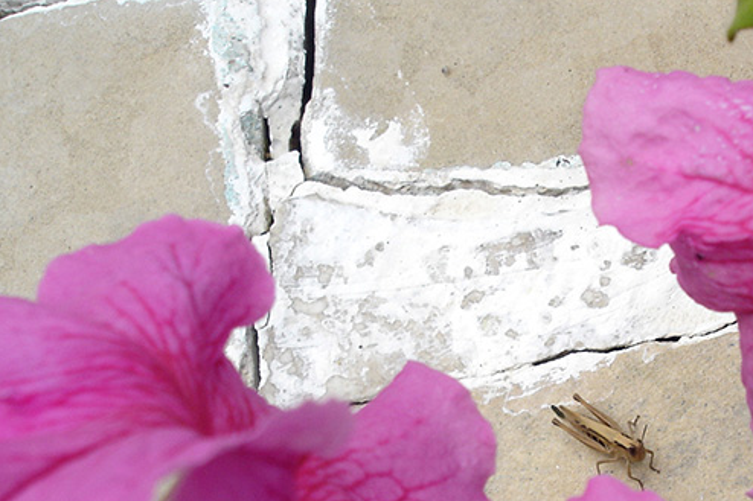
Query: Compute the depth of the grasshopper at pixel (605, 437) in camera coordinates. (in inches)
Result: Roughly 13.3 inches.
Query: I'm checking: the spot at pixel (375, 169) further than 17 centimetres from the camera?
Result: Yes.
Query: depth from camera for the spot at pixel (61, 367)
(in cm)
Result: Roughly 18.8 centimetres.
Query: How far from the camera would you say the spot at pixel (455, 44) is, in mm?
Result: Roughly 400 millimetres.
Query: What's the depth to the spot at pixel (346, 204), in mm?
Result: Roughly 384 millimetres.
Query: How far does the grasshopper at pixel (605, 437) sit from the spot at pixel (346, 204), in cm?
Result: Roughly 8.9 centimetres.
